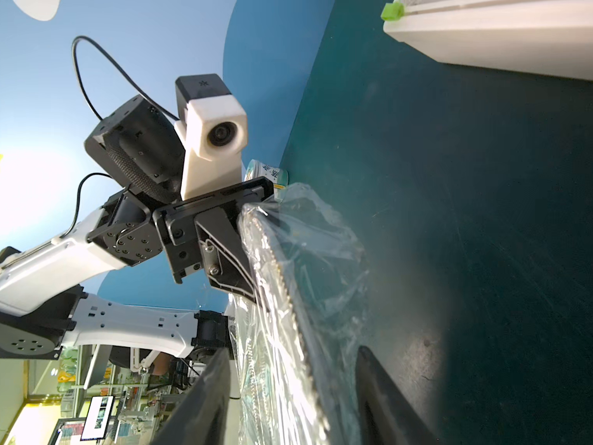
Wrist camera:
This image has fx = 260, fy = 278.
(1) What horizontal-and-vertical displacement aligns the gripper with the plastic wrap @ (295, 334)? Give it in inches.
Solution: left: 0.1 and up: 0.7
